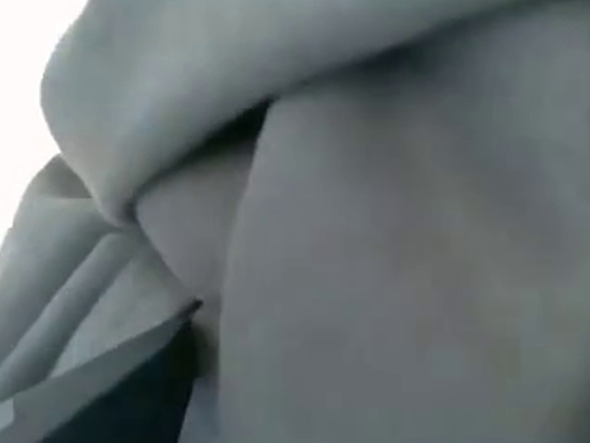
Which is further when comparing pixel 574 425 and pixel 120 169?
pixel 120 169

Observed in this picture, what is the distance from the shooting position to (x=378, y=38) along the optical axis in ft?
0.265

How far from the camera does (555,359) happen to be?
7.3 cm

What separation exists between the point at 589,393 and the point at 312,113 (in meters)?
0.053

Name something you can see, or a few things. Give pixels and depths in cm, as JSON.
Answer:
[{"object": "olive garment", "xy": [435, 320], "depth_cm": 7.8}]

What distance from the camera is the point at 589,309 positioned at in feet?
0.241

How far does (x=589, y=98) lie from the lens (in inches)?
3.08

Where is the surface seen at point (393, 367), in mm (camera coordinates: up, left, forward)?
(-19, -13, 78)

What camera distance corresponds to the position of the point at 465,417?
75mm

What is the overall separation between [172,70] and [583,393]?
0.072 m

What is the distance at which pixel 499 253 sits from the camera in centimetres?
7.8

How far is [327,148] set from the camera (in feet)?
0.279

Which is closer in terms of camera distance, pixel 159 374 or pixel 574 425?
pixel 574 425

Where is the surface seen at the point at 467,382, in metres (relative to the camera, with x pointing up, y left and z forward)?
(-0.021, -0.022, 0.076)

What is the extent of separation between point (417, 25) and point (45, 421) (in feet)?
0.217

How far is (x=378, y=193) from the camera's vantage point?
83 millimetres
